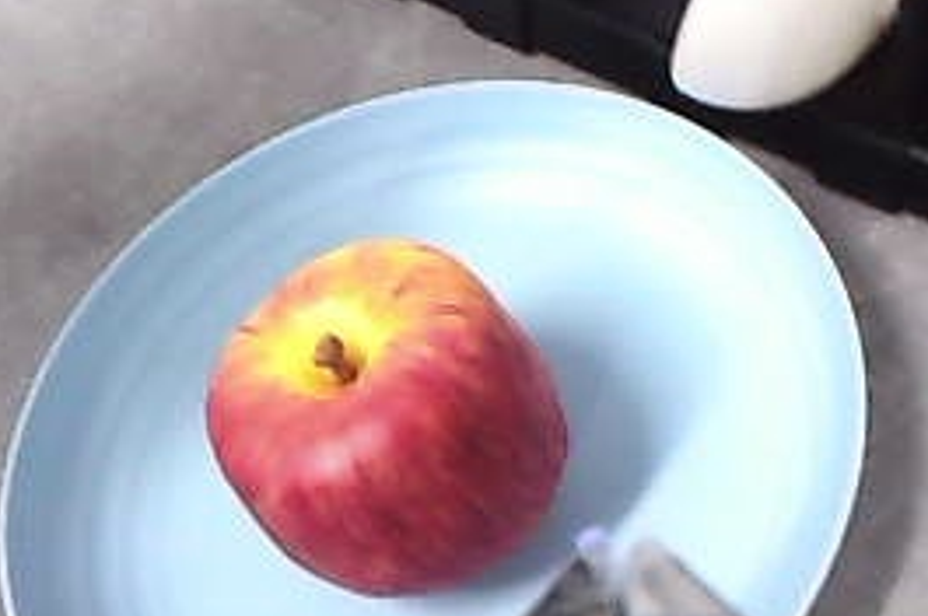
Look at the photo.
Operator: Any idea how wide the apple seen at (379, 404) is? Reply in plain English.
Robot: Close to 6.3 cm.
Operator: Give the depth of the apple seen at (379, 404) relative to the camera. Reply in plain English.
Robot: Looks like 30.3 cm.
